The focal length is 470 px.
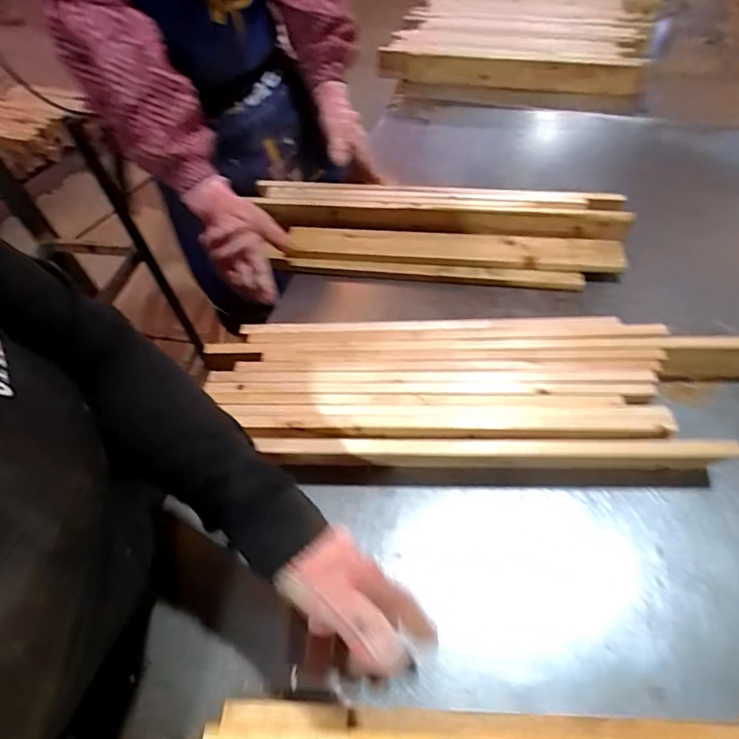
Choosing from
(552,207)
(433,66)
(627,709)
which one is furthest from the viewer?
(433,66)

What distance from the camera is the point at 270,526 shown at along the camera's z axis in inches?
12.61

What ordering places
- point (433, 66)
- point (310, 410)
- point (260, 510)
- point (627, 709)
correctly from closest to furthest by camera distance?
1. point (260, 510)
2. point (627, 709)
3. point (310, 410)
4. point (433, 66)

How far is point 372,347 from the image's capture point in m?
0.56

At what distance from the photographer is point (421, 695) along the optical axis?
1.310ft

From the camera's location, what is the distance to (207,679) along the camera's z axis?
415 mm

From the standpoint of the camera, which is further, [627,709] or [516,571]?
[516,571]

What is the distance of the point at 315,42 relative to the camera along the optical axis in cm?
75.2

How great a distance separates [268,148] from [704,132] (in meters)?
0.79

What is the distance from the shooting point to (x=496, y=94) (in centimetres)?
100.3

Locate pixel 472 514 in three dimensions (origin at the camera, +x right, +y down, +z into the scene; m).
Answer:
(0.109, 0.154, 0.494)

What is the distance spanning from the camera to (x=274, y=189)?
753mm

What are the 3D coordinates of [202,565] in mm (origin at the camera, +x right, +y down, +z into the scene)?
(-166, 196, 465)

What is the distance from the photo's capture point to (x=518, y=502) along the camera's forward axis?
0.49 metres

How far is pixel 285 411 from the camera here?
51.4 cm

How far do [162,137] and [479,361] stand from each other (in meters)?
0.49

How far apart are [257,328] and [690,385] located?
53.1cm

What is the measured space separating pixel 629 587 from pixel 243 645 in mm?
364

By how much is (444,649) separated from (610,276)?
20.80 inches

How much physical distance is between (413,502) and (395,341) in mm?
185

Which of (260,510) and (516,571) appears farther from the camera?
(516,571)

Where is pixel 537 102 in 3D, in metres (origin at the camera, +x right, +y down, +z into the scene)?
(0.367, -0.581, 1.018)

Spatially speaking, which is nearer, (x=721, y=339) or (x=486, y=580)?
(x=486, y=580)
